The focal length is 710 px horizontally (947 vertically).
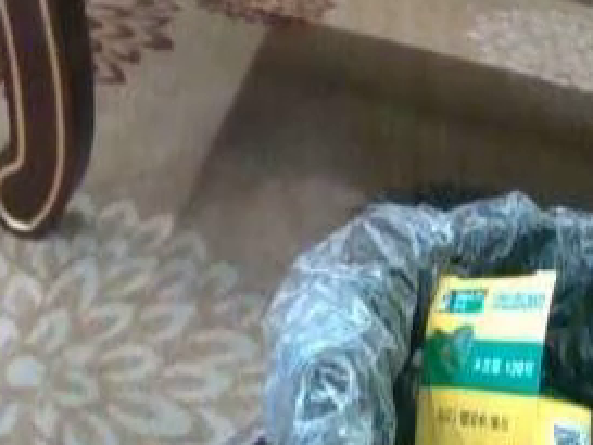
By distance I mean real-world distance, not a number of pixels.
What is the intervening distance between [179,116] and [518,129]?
498 millimetres

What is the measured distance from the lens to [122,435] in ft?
1.759

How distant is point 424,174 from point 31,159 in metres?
0.485

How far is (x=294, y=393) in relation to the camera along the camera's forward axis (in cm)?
20.1

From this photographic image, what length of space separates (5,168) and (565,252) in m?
0.582

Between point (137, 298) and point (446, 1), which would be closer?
point (137, 298)

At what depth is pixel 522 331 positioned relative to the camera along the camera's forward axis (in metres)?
0.243

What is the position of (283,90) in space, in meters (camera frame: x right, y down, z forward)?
(-0.023, -0.145, 1.030)

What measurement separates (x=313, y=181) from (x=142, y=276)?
0.264 metres

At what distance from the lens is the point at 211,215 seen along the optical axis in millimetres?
776

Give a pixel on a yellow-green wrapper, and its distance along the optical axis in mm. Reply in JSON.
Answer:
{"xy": [496, 404], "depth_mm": 241}

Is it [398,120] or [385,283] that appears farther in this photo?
[398,120]

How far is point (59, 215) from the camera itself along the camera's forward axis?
0.703 m

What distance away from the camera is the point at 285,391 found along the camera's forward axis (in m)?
0.204

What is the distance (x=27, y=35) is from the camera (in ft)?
2.143

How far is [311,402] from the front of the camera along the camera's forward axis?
0.644 ft

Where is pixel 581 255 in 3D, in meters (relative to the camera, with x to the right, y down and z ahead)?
(0.109, 0.009, 0.280)

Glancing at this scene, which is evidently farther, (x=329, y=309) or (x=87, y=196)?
(x=87, y=196)
